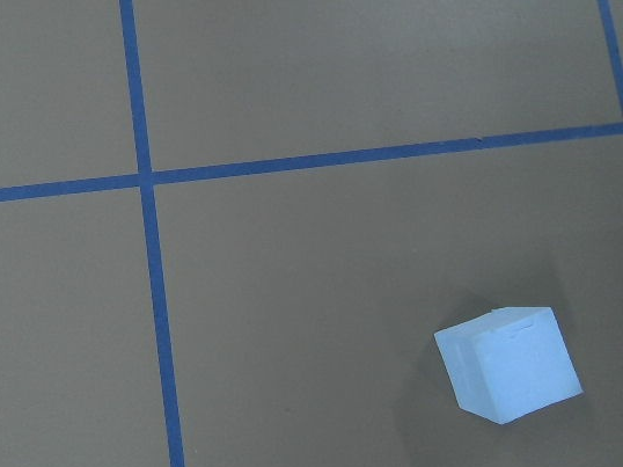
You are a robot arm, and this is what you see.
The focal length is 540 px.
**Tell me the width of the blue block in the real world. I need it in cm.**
8.2 centimeters

